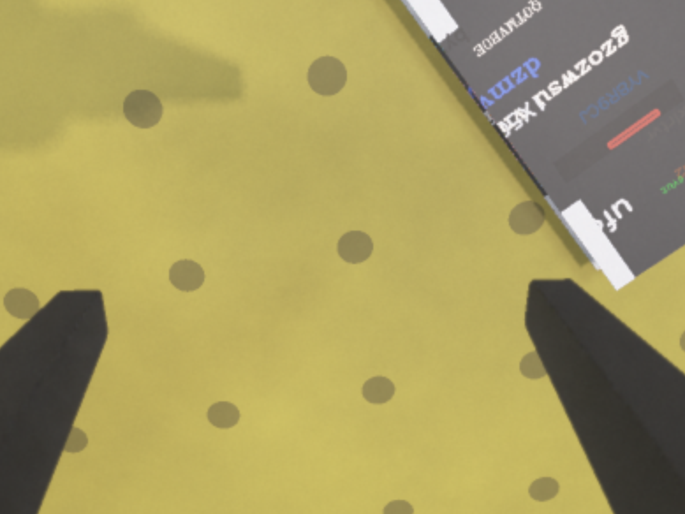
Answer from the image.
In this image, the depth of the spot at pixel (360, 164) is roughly 20.8 cm.
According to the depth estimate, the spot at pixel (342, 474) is 25.5 cm from the camera.
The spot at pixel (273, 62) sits 19.4 cm from the camera.
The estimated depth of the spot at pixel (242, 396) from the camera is 23.8 cm.
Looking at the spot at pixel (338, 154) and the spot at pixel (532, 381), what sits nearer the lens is the spot at pixel (338, 154).
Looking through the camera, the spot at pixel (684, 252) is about 22.7 cm away.
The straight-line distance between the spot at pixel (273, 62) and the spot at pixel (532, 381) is 13.9 cm.
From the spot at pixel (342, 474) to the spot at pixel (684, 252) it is 13.8 cm.
